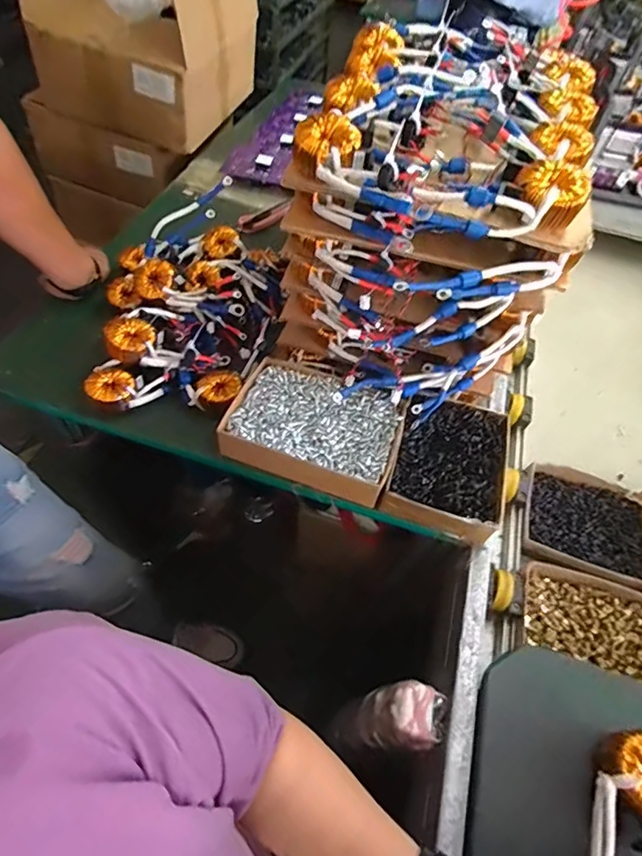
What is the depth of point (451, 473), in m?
0.56
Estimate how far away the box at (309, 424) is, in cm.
60.0
